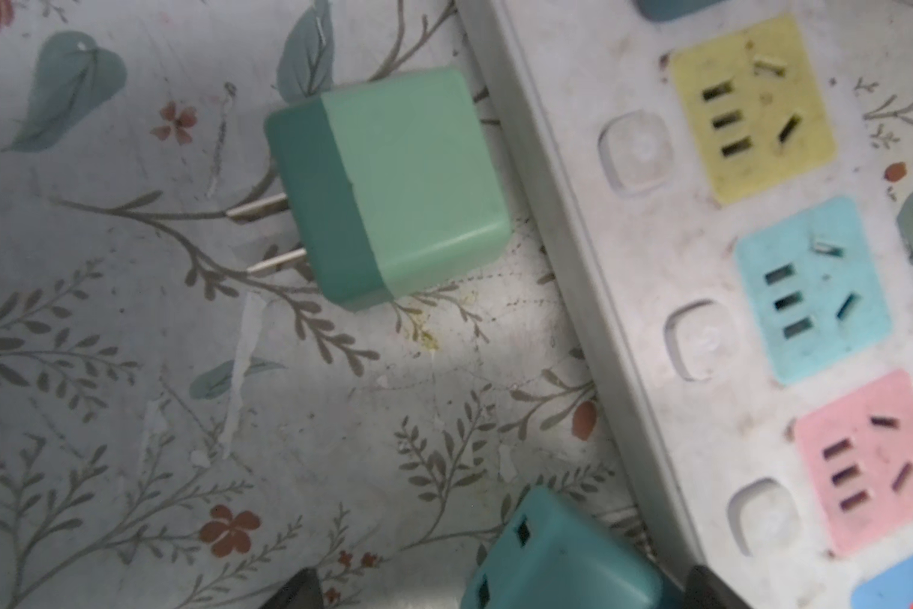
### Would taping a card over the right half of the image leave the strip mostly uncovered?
no

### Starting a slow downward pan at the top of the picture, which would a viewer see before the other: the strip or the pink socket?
the strip

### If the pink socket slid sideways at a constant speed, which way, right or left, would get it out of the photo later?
left

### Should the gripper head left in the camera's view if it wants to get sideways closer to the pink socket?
no

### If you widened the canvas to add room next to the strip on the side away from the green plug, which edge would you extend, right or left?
right

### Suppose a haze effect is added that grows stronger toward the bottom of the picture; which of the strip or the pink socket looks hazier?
the pink socket

